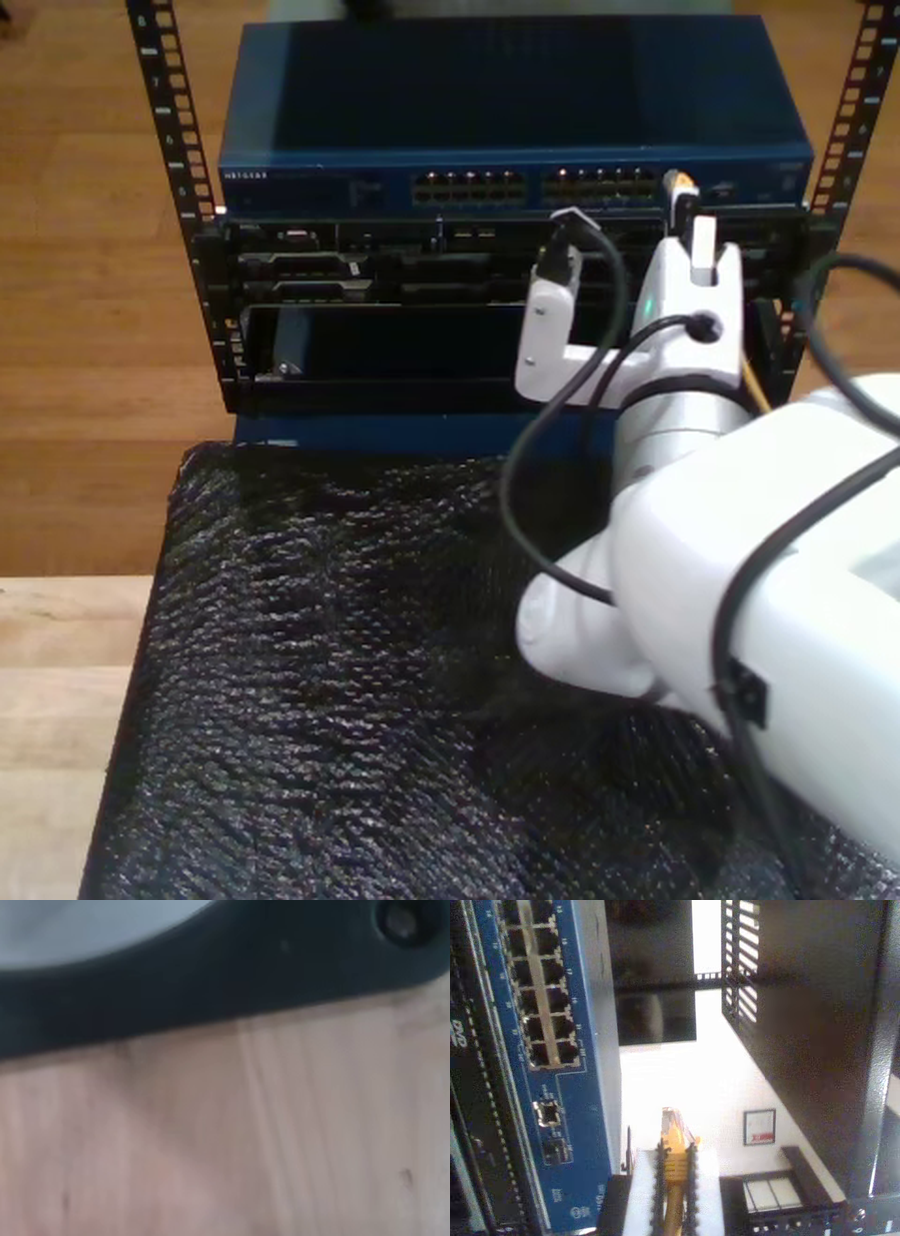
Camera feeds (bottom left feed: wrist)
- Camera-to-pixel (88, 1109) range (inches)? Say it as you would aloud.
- Seven inches.
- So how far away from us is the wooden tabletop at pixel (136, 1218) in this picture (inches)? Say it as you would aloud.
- Seven inches.
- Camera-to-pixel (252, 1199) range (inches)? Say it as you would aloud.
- Seven inches.
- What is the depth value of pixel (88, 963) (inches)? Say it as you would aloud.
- Six inches.
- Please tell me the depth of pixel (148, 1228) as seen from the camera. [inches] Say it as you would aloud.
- Seven inches.
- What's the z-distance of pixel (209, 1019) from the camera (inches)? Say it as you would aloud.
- Seven inches.
